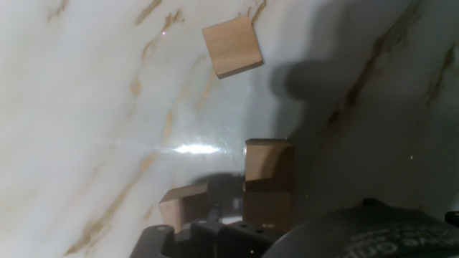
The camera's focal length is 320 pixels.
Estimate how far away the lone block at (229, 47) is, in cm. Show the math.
Actual span ~ 3.0 cm
Edges: (209, 54), (256, 39)
Span in pixels = sqrt((256 - 209)**2 + (54 - 39)**2) = 49 px
Distance = focal length * actual span / span in pixels = 320 * 3.0 / 49 = 19.6 cm
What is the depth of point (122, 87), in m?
0.23
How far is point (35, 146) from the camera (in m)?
0.23
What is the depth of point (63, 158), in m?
0.23
